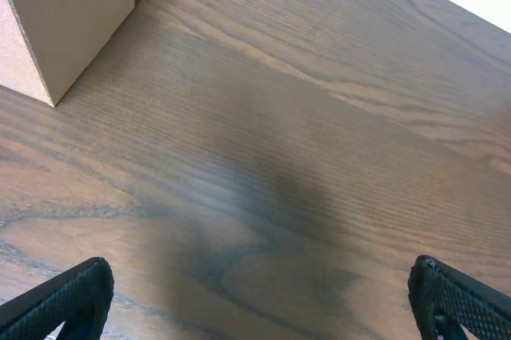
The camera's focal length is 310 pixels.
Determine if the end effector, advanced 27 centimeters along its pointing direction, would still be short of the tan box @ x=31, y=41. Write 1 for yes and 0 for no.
0
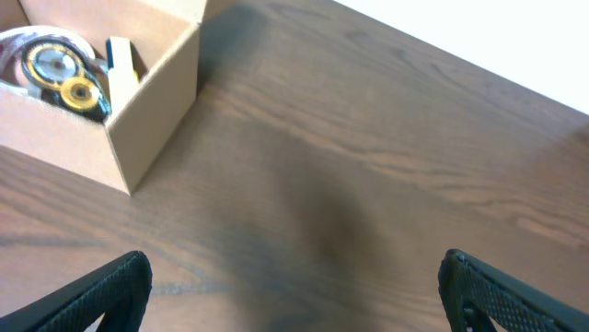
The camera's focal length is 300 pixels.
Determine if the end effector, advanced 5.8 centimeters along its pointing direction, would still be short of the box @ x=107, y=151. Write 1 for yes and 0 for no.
1
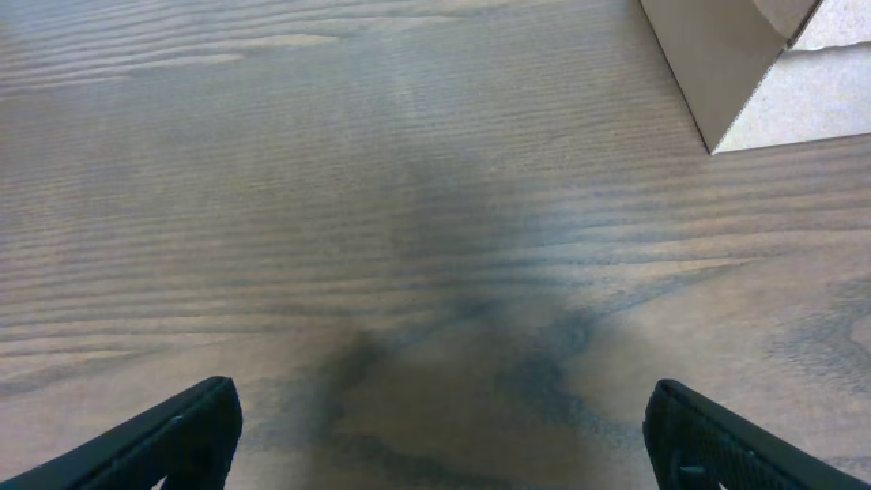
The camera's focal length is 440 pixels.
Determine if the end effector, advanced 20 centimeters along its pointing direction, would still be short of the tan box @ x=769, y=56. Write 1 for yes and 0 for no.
0
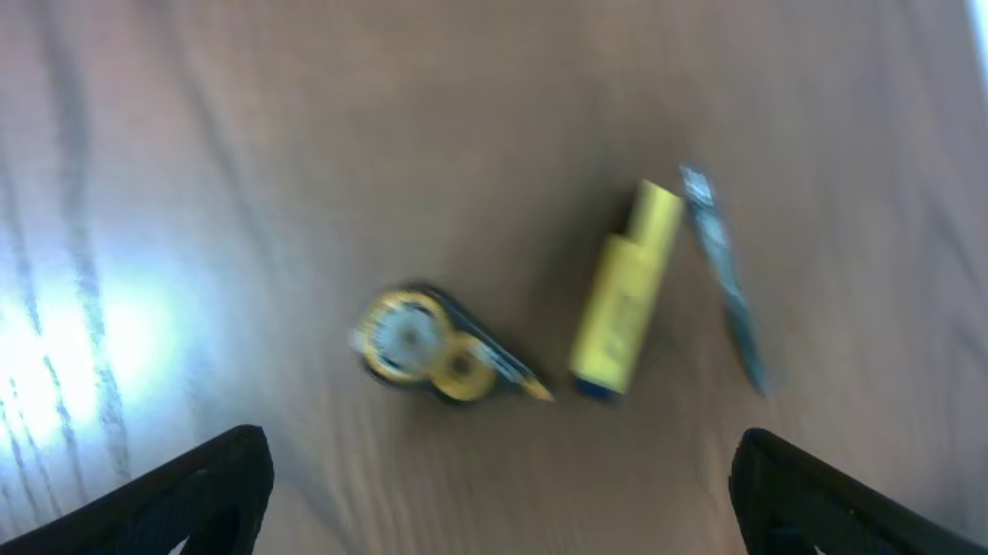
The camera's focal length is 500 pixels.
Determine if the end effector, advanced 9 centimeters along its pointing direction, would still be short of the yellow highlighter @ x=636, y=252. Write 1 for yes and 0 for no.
1
